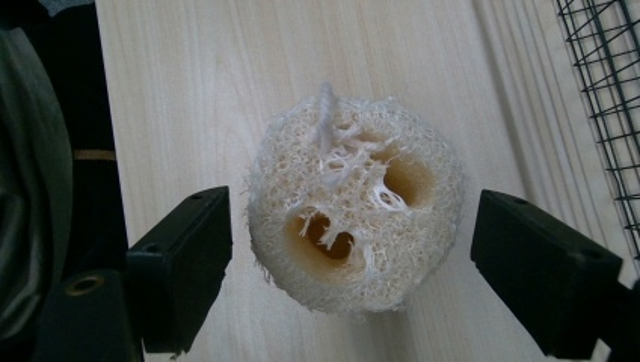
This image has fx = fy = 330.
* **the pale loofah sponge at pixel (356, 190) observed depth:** 9.0 cm
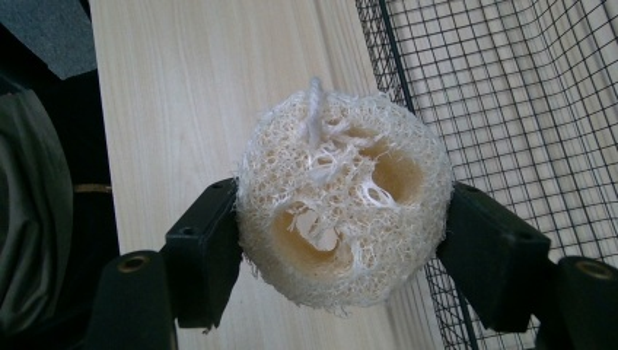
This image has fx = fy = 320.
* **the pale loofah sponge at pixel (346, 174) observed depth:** 7.5 cm
